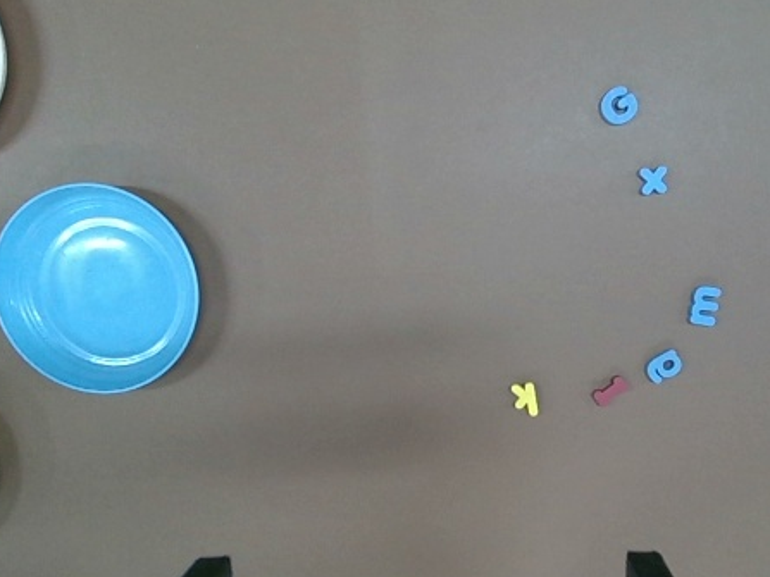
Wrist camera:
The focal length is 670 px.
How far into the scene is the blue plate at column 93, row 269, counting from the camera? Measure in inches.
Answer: ~25.0 in
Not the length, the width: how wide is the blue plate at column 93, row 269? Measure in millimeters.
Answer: ~195 mm
